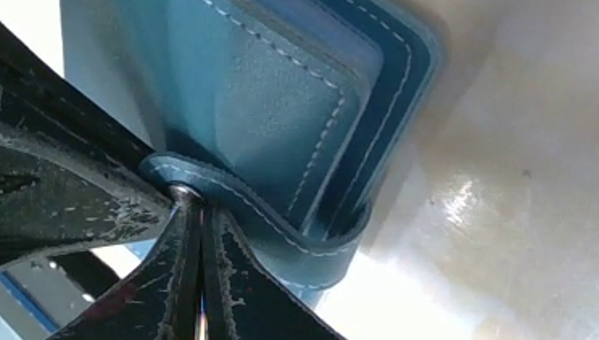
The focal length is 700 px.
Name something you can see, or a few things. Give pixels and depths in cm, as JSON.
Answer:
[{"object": "card holder", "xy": [232, 76], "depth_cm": 11.9}]

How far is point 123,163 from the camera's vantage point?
0.14 metres

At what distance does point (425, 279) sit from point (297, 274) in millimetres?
26

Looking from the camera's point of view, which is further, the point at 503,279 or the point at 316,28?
the point at 503,279

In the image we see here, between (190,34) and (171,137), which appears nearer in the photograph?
(190,34)

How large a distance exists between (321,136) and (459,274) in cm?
4.4

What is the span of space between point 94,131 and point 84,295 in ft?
0.61

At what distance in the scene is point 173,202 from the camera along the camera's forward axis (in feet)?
0.47

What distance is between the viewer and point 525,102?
4.26 inches

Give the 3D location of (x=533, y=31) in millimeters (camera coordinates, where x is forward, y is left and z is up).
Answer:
(101, -33, 20)

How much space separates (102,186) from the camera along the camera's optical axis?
0.13 meters

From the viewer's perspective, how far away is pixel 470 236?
132 millimetres

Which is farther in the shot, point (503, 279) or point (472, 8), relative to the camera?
point (503, 279)

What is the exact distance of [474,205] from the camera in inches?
4.99

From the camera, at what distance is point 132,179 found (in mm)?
135

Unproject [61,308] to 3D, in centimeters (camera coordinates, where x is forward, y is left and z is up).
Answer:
(32.6, 11.4, -6.6)

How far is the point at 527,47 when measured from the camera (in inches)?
4.05

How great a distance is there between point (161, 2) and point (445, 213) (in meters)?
0.06
